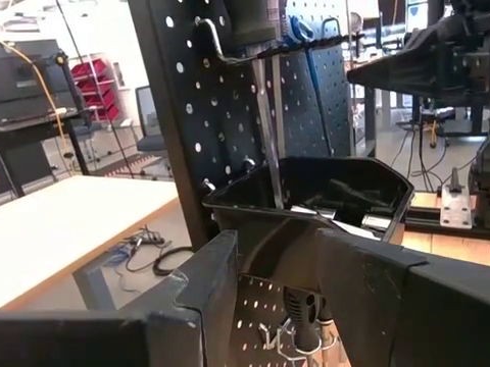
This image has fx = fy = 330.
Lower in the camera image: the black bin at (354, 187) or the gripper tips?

The gripper tips.

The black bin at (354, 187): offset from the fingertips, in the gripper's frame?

68 millimeters to the right, 31 millimeters down and 140 millimeters forward.

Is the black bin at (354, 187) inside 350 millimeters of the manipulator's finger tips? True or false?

True.

